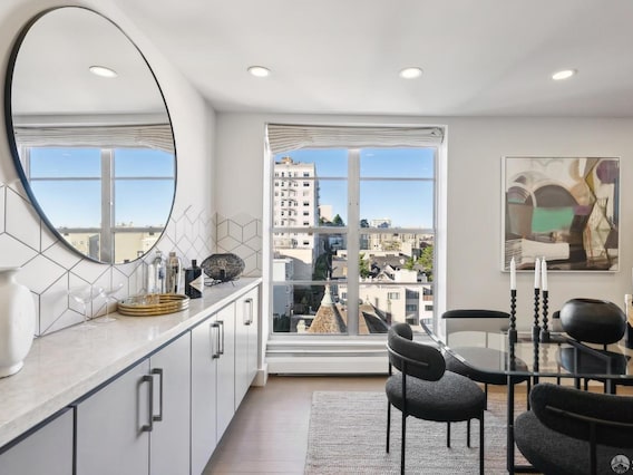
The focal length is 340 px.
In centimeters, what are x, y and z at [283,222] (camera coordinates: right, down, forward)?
(-33, -15, 346)

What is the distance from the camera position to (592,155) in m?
3.06

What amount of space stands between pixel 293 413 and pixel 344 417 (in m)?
0.39

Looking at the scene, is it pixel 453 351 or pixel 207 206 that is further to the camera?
pixel 207 206

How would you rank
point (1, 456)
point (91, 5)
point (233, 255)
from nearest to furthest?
point (1, 456) → point (91, 5) → point (233, 255)

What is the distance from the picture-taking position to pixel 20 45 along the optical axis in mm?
1220

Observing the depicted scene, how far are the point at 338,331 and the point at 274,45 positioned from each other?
2581 mm

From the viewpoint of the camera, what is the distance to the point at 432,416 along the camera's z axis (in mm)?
1638

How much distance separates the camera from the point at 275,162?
11.4ft

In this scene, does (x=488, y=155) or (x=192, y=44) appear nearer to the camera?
(x=192, y=44)

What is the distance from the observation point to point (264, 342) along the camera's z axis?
317 cm

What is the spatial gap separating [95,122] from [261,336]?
2120 millimetres

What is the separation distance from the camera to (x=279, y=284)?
136 inches

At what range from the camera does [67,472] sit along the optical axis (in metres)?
0.88

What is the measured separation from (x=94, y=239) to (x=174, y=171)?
0.76 meters

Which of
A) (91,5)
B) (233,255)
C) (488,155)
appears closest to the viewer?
(91,5)

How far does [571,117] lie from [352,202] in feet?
7.14

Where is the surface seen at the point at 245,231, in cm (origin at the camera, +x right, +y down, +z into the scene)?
(-64, -6, 314)

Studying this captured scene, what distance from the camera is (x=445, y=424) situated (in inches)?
94.0

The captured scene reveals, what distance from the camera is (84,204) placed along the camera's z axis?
1461 mm

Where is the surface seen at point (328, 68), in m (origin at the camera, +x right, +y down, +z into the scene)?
(0.08, -1.14, 2.29)

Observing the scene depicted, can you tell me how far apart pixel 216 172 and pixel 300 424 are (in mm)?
2215

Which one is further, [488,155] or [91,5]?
[488,155]
